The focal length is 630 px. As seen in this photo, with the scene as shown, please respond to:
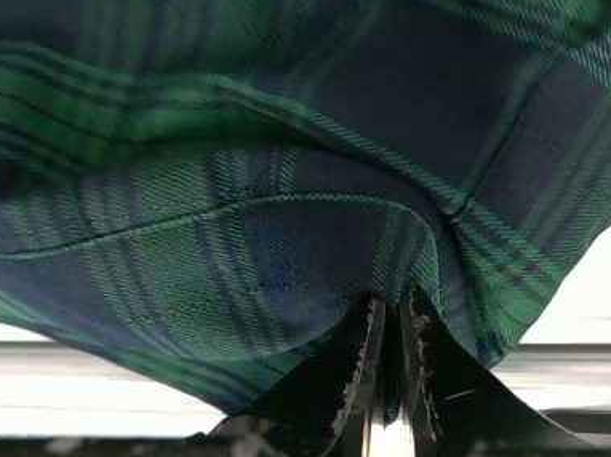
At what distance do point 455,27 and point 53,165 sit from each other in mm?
132

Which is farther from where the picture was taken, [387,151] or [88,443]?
[387,151]

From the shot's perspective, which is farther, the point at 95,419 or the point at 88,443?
the point at 95,419

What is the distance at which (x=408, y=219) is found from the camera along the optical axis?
17.0cm

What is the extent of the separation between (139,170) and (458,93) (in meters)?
0.097

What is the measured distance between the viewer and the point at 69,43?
200mm

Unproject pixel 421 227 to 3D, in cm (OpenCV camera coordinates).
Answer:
(3.3, -0.1, 17.0)

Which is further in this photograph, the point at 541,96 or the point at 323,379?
the point at 541,96

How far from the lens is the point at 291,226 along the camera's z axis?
0.182 meters

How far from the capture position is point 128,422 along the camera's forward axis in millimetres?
271

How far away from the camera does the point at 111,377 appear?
27.2 cm

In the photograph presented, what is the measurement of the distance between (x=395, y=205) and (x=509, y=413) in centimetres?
9.8

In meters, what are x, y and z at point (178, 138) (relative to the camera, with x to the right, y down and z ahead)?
(-0.038, -0.028, 0.197)

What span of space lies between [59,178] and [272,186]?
0.235 feet

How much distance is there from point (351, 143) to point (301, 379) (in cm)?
9.3

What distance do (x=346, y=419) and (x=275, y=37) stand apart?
5.27 inches

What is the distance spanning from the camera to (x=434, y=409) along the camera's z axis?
8.6 centimetres

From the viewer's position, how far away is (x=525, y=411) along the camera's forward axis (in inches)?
3.20

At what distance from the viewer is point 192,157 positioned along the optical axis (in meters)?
0.187

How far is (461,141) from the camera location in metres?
0.176

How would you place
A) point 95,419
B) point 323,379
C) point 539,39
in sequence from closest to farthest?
1. point 323,379
2. point 539,39
3. point 95,419

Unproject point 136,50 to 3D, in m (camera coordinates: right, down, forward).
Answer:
(-0.050, -0.054, 0.198)

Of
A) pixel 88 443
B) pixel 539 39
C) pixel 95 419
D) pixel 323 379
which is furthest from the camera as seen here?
pixel 95 419
